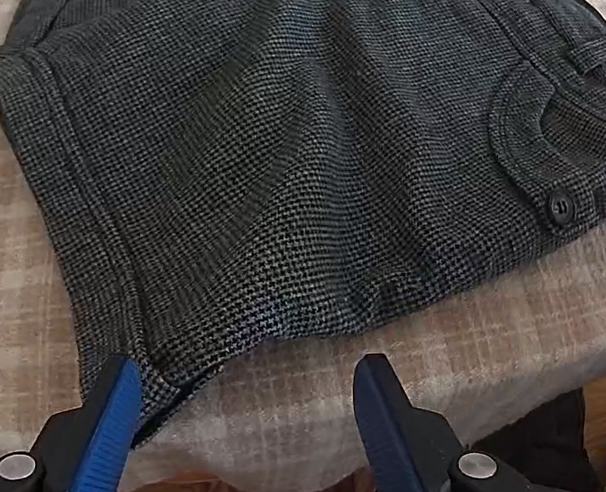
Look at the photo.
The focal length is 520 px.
Need to know the nearer one: pixel column 558, row 439 or pixel column 381, row 316. Answer: pixel column 381, row 316
Depth of pixel column 601, row 246 from the viewer? Answer: 24.8 cm
Tell me whether pixel column 155, row 62 is closer to the camera than pixel column 490, row 236. Write 1 for yes and 0 for no. Answer: 0
Distance of pixel column 276, row 369 from the lens? Answer: 20.6 cm
